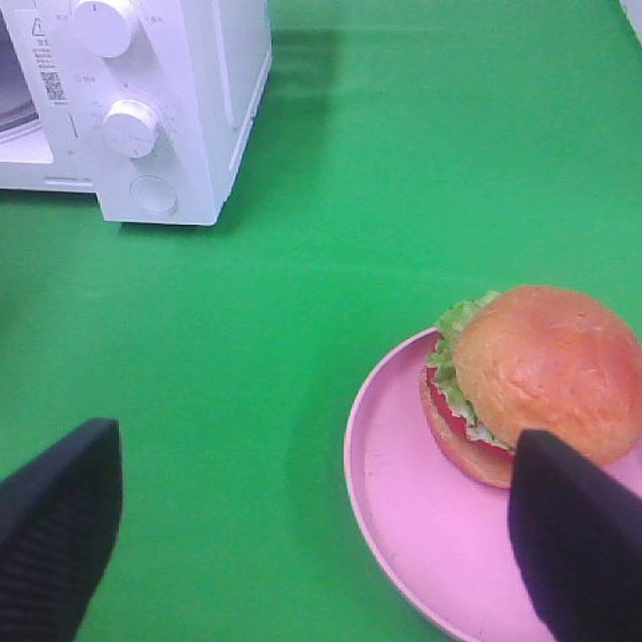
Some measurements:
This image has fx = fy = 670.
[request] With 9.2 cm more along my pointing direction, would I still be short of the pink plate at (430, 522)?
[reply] Yes.
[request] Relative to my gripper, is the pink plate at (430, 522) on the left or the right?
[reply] Right.
